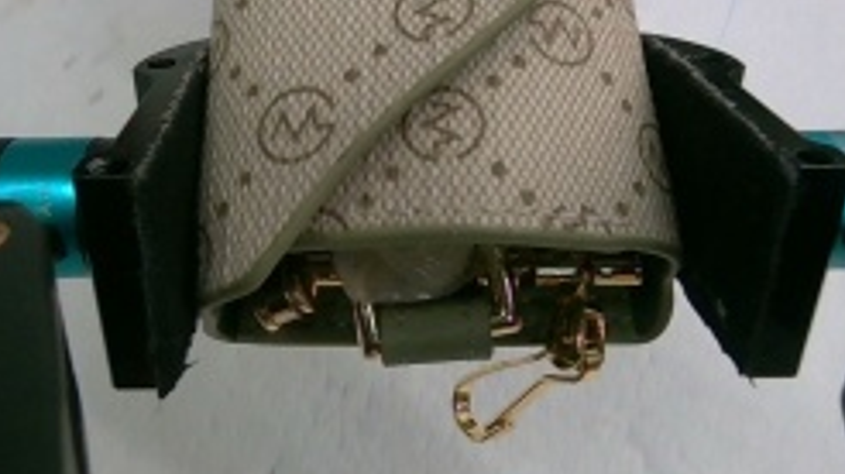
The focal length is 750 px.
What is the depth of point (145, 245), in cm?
7.9
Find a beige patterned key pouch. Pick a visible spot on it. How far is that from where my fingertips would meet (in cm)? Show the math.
Where the fingertips would meet: pixel (428, 177), depth ≈ 11.2 cm
Beige patterned key pouch: pixel (434, 163), depth ≈ 8.9 cm
Forward = object depth - fingertip depth = 8.9 - 11.2 = -2.3 cm
Right of the fingertips ≈ -0.1 cm
Down from the fingertips ≈ -0.3 cm
Total distance = √(forward² + right² + down²) = √((-2.3)² + (-0.1)² + (-0.3)²) = 2.3 cm
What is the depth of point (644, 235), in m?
0.09
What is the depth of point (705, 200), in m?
0.09
